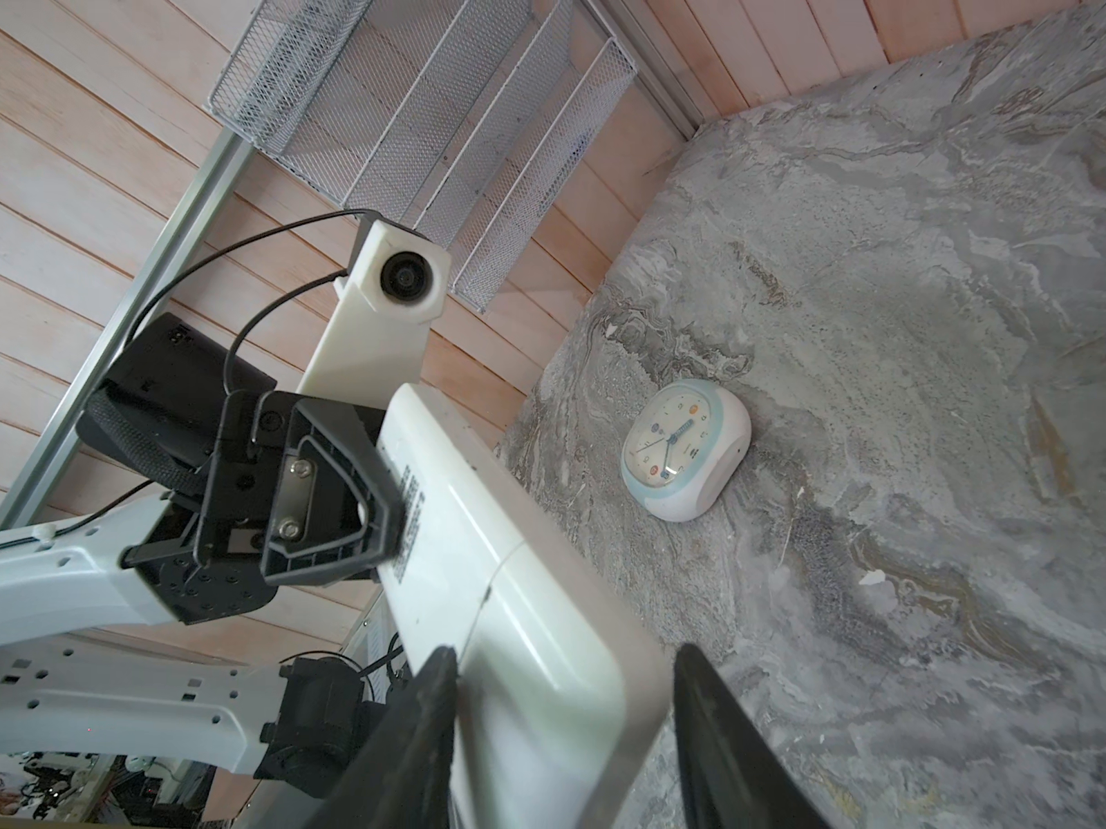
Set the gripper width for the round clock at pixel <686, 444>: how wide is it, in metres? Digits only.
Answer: 0.088
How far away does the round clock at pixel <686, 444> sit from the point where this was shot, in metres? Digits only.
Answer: 0.337
